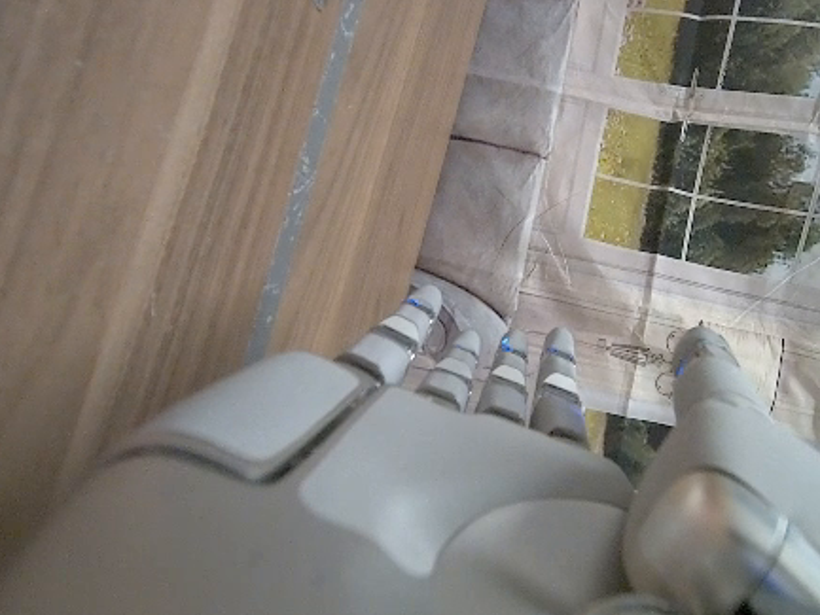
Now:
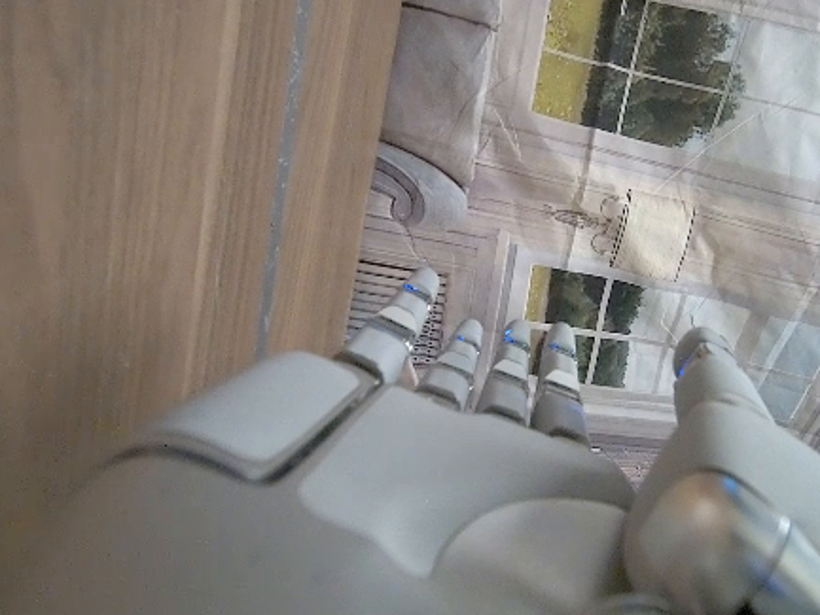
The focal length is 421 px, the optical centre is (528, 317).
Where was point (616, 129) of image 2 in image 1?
[681, 255]
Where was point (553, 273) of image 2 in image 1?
[610, 419]
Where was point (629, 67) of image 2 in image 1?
[692, 190]
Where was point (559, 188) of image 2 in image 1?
[616, 319]
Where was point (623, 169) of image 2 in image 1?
[692, 298]
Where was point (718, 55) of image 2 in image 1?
[797, 176]
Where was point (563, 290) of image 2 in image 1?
[622, 441]
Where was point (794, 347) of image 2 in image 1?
out of view
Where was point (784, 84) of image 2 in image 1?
out of view
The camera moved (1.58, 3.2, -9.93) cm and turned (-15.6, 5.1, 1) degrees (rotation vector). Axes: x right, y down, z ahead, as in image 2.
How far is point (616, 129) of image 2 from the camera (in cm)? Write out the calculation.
In image 1: (681, 255)
Lens distortion: small, but non-square pixels can throw off triangulation
Estimated depth ≈ 59.1 cm
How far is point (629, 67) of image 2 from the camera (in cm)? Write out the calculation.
In image 1: (692, 190)
Lens distortion: small, but non-square pixels can throw off triangulation
Estimated depth ≈ 57.1 cm
